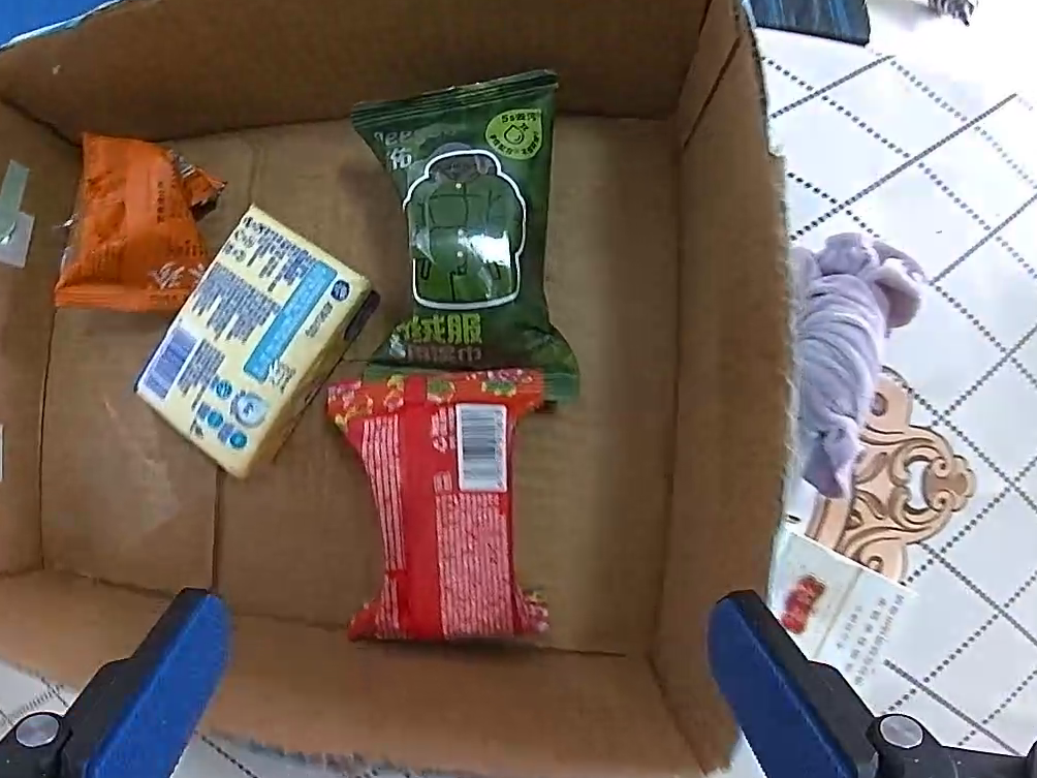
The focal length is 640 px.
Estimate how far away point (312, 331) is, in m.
0.238
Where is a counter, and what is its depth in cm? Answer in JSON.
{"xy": [987, 213], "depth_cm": 24.9}
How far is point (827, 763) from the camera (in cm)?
6.5
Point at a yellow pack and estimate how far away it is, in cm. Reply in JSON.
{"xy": [254, 338], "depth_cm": 23.6}
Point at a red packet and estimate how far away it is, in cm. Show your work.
Pixel: (446, 504)
Endpoints: (434, 373), (442, 642)
Span in the image = √((442 − 434)² + (642 − 373)²) = 269 px
Real span ≈ 10.4 cm
Distance = focal length × real span ÷ span in the image = 640 × 10.4 ÷ 269 = 24.7 cm
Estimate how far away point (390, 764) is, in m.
0.154
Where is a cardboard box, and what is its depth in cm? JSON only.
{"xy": [305, 29], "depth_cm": 21.1}
